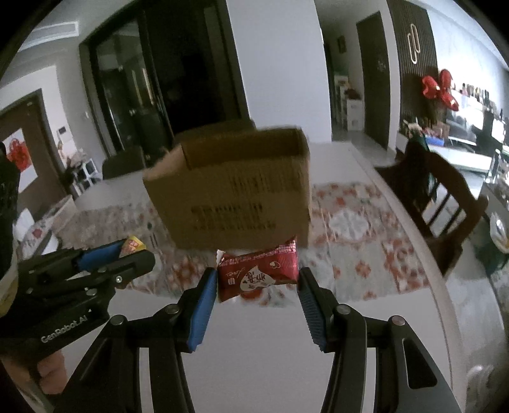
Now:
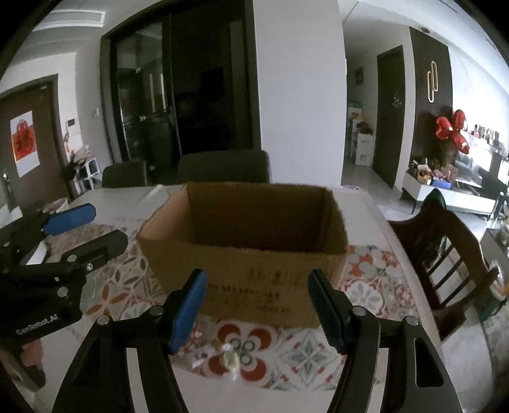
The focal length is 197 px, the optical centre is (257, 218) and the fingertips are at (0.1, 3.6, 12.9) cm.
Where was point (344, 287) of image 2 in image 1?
[329, 214]
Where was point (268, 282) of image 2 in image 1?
[250, 192]
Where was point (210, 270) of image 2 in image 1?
[203, 193]
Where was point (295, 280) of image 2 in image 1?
[271, 187]
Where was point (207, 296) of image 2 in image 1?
[204, 225]
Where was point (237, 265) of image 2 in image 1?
[223, 179]
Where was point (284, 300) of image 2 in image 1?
[268, 213]
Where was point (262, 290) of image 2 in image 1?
[247, 204]
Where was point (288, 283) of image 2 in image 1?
[266, 190]
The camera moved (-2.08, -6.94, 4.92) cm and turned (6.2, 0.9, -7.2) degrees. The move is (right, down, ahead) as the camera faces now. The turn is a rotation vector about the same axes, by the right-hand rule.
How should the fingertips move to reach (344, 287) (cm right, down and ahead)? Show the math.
In image 1: (329, 214)
Lens distortion: too large to triangulate
Estimated depth ~ 29.4 cm
Right of the camera ~ 14.5 cm
Down from the camera ~ 11.6 cm
From the fingertips = (right, down, depth) - fingertips = (14.5, 11.6, 29.4) - (0.1, 3.6, 12.9) = (14.4, 8.0, 16.5) cm
Between the fingers? no
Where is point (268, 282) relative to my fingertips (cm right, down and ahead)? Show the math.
In image 1: (250, 192)
Lens distortion: small
Without the rotation = (250, 192) rotated by (-6.2, -0.9, 7.2) degrees = (249, 213)
Shift in y = 213 - 282 = -69 px
Pixels from centre = 213 - 218 = -5 px
Depth = (focal length * move down - pixels from centre * move ahead) / shift = (197 * (-6.94) - (-5) * 4.92) / (-69) = (-1367.18 - (-24.6)) / (-69) = -1342.58 / (-69) = 19.5 cm
Right of the camera ~ 1.1 cm
Down from the camera ~ 6.6 cm
From the fingertips = (right, down, depth) - fingertips = (1.1, 6.6, 19.5) - (0.1, 3.6, 12.9) = (1.0, 3.0, 6.6) cm
Between the fingers? no
